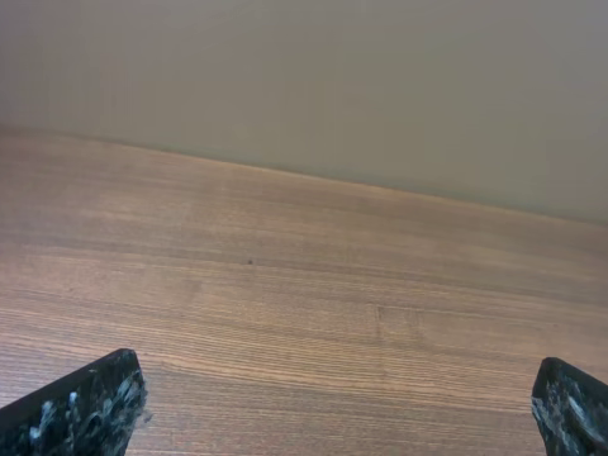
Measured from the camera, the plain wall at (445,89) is 560 mm away.
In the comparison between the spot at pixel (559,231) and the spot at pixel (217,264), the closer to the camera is the spot at pixel (217,264).
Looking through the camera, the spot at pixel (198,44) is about 556 mm away.
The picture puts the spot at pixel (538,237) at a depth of 559 mm.
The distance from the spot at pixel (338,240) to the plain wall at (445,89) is 274 mm.
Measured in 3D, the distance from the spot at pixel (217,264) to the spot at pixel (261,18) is 330 mm.
